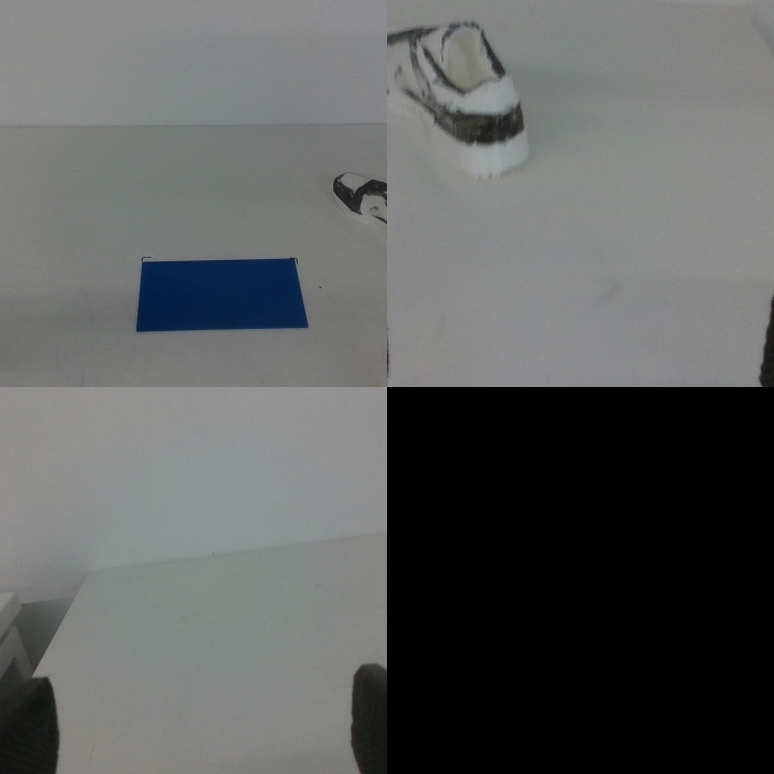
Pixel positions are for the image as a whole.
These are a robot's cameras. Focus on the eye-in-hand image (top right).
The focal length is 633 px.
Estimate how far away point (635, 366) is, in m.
0.28
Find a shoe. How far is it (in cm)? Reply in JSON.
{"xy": [449, 93], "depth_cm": 35.7}
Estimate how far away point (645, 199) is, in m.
0.38
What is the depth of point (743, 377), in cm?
28.1
